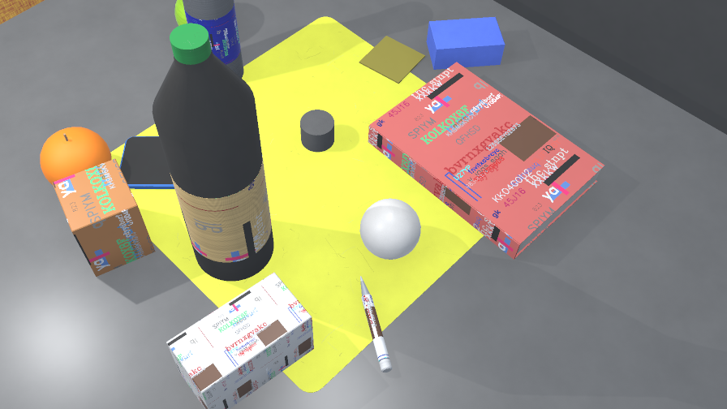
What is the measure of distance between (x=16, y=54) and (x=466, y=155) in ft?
2.027

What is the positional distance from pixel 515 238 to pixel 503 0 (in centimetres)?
61.2

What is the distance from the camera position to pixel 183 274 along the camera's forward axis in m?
0.812

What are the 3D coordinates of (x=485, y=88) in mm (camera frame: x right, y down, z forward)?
(155, -147, 941)

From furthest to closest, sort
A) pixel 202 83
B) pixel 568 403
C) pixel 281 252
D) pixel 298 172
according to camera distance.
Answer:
pixel 298 172 → pixel 281 252 → pixel 568 403 → pixel 202 83

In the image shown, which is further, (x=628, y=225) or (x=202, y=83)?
(x=628, y=225)

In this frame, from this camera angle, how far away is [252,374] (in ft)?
2.314

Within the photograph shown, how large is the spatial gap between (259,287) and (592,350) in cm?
35.1

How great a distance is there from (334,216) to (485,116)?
8.94 inches

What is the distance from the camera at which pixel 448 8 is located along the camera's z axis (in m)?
1.077

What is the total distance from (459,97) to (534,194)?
0.166 meters

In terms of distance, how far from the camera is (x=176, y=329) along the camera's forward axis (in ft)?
2.539

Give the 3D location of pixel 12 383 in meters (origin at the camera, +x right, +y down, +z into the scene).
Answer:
(-0.348, 0.177, 0.736)

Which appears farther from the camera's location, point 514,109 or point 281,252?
point 514,109

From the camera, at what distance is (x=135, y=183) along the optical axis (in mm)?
870

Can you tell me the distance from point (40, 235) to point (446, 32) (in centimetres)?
56.6

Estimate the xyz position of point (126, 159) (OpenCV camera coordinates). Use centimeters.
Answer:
(-28.5, -5.4, 89.0)

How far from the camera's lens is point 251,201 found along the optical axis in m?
0.712

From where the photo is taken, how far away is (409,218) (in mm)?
788

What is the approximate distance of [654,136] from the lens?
94.6cm

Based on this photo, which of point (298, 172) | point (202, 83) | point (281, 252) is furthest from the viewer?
point (298, 172)

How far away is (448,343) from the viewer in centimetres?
77.3
